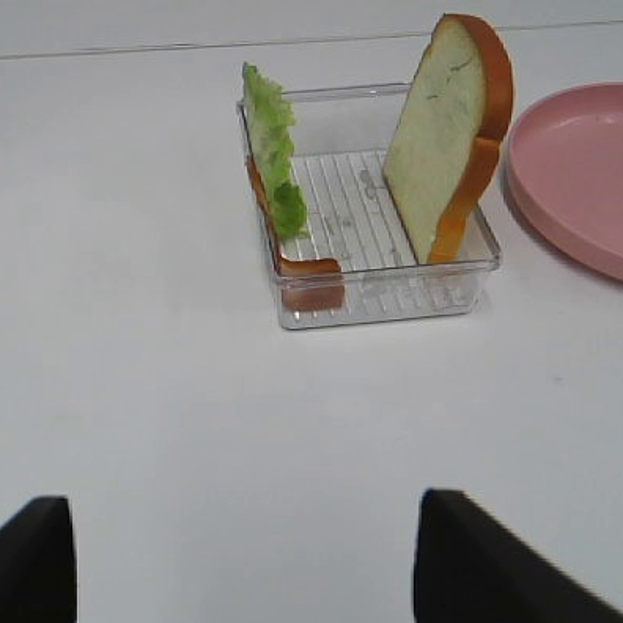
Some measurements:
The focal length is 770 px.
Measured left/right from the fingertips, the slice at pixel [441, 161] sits 127 mm to the right.
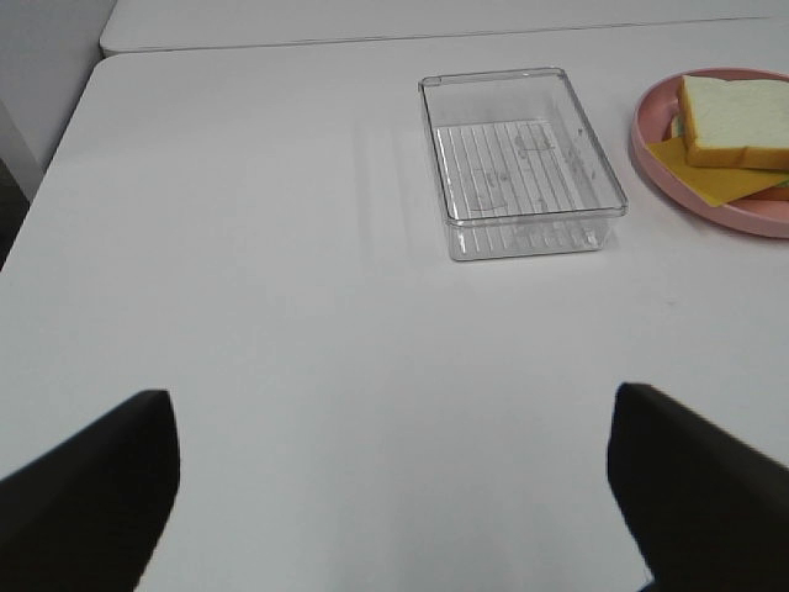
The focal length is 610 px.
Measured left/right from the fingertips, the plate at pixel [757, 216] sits 281 mm to the right.
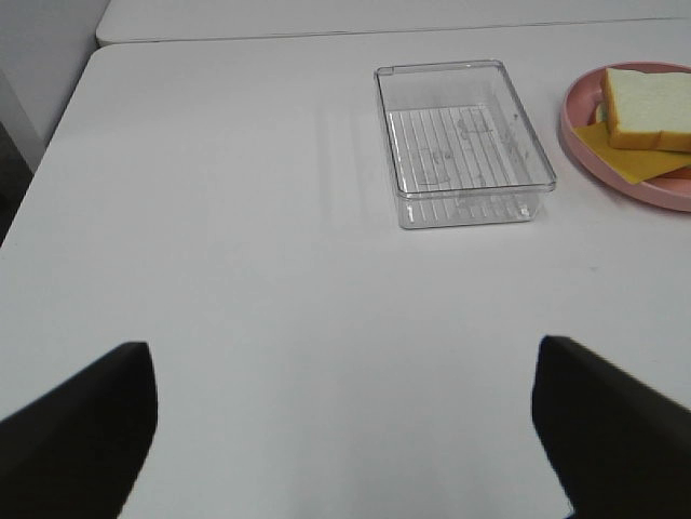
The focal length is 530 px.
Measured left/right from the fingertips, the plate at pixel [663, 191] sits 281 mm to the right.
